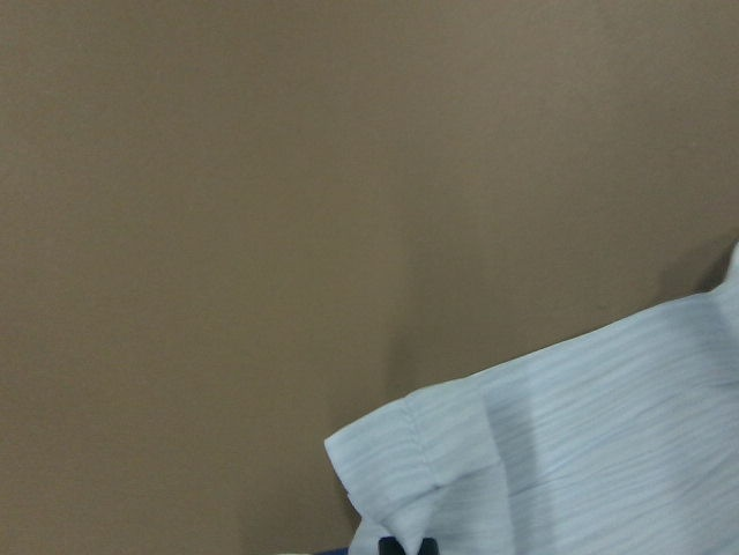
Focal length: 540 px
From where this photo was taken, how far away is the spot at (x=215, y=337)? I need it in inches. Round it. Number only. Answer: 9
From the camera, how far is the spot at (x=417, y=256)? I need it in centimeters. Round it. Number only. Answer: 23
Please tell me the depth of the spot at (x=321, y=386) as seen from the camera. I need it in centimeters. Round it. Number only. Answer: 22
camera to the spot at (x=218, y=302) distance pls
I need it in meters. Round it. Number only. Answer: 0.22
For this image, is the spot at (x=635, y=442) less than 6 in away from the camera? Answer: No.
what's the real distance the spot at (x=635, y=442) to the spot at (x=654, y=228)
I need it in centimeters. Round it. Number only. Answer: 10
